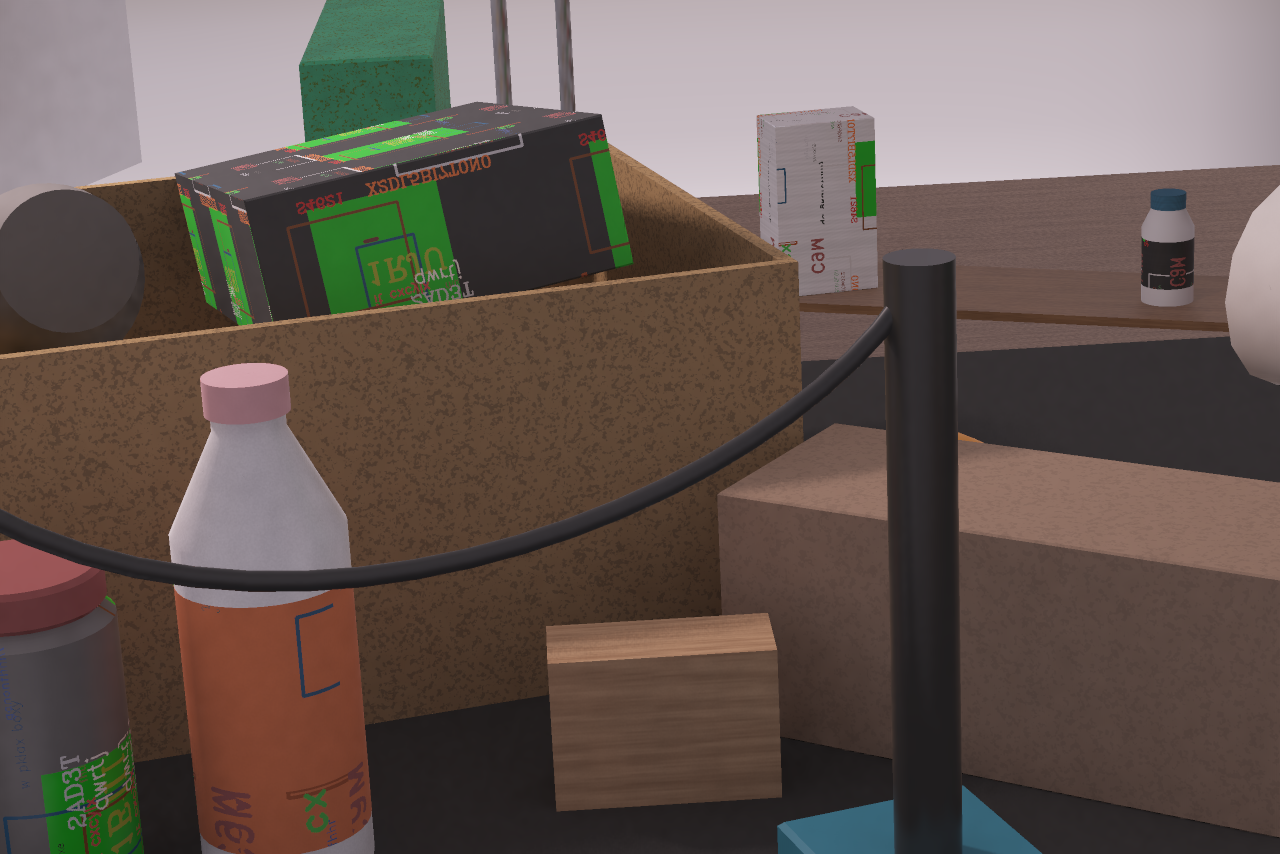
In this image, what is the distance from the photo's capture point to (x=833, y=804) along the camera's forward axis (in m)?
1.00

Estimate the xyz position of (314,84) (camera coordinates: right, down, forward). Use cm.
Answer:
(-39.2, -41.3, 325.5)

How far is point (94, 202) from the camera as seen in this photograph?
3.786 feet

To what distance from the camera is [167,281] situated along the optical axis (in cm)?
131.6

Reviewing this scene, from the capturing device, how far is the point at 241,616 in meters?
0.92

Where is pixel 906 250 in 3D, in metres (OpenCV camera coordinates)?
(0.086, -0.057, 0.872)

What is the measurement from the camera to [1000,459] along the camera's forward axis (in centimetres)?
106.5

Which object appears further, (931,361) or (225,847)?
(225,847)

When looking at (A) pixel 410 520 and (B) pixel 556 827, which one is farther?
(A) pixel 410 520

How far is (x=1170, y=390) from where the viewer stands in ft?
4.83

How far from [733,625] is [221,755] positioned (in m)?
0.20

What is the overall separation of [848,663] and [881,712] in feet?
0.07

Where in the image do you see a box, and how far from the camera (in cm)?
(407,214), 109.2 cm

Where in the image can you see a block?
[664, 711]

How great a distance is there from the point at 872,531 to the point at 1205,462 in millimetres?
398

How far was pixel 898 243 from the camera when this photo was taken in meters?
5.25

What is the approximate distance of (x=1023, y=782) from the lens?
100.6 cm

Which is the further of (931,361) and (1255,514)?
(1255,514)

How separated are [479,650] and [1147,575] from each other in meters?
0.28
